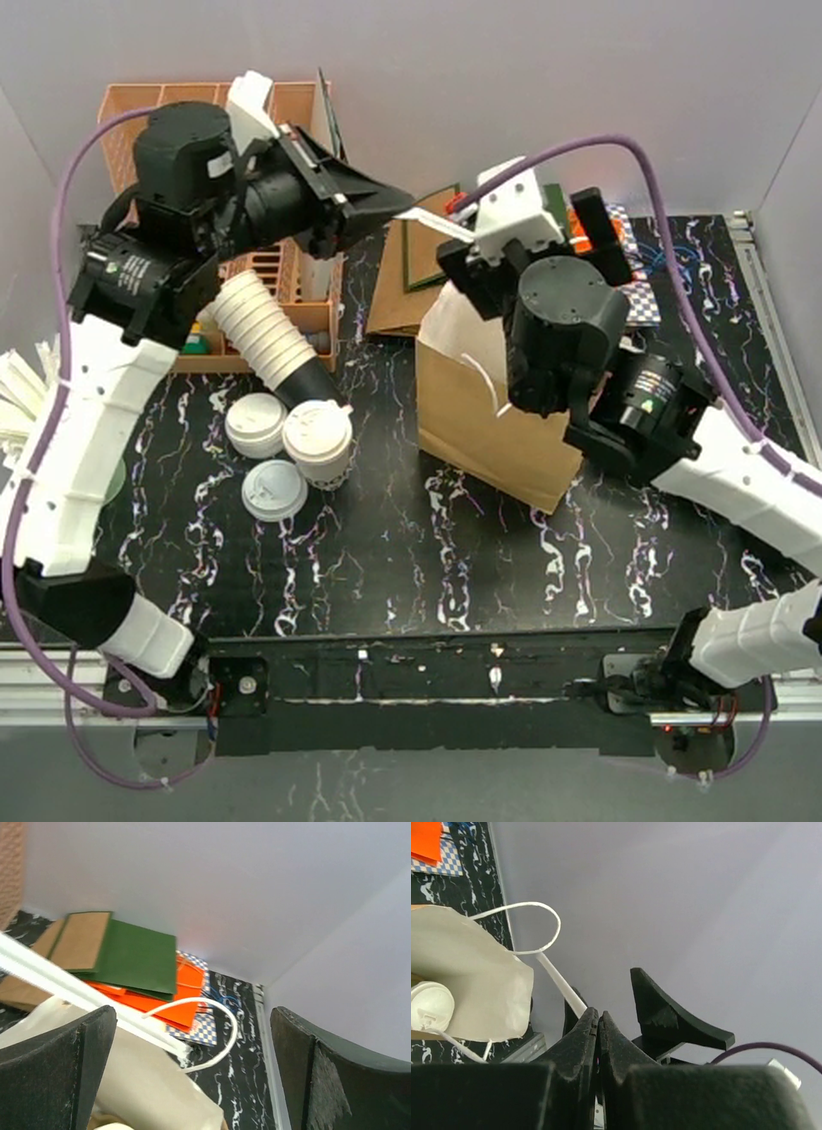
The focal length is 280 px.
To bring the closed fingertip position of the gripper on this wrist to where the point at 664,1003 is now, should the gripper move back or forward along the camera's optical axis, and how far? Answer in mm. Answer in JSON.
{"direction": "forward", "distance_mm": 137}

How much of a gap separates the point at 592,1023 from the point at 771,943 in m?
0.641

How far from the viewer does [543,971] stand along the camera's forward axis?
84.0cm

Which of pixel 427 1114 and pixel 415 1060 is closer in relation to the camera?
pixel 427 1114

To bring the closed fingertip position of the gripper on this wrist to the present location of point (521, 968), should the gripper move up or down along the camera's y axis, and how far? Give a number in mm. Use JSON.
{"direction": "up", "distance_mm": 32}

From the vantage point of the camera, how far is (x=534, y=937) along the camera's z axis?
2.728 feet

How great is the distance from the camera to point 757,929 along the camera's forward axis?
64.4cm

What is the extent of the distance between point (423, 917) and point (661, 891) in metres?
0.541

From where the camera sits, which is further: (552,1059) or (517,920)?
(517,920)

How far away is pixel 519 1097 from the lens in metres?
0.030

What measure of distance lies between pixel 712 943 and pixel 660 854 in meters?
0.251

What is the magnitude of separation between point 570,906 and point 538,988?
0.909 ft

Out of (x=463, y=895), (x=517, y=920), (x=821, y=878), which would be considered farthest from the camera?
(x=517, y=920)

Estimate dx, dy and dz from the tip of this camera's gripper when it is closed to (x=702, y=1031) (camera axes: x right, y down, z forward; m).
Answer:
(0.091, 0.034, 0.115)

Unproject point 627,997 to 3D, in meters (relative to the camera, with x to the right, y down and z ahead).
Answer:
(0.031, 0.063, 0.791)

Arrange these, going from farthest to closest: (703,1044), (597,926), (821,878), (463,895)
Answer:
1. (597,926)
2. (463,895)
3. (821,878)
4. (703,1044)

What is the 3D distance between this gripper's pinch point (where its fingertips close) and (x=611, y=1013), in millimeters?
672

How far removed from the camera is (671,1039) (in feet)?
0.954

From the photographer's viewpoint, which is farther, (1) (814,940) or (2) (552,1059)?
(1) (814,940)

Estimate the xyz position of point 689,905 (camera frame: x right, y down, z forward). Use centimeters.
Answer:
(17.7, -17.3, 68.9)

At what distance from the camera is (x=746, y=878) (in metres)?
0.631

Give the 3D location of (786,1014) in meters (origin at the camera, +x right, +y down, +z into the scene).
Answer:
(0.396, 0.090, 0.660)

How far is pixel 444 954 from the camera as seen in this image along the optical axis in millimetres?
396

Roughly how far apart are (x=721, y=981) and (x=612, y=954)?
0.290 meters

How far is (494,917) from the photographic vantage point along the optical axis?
73.8 centimetres

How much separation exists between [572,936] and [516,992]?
392 millimetres

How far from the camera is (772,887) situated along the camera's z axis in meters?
0.618
